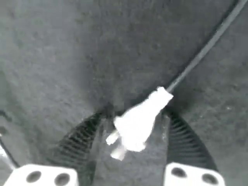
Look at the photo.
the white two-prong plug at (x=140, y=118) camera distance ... 4 in
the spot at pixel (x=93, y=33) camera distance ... 4 in
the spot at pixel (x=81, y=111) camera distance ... 5 in
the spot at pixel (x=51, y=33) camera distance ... 4 in
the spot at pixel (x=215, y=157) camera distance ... 5 in
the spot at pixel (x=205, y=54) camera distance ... 4 in
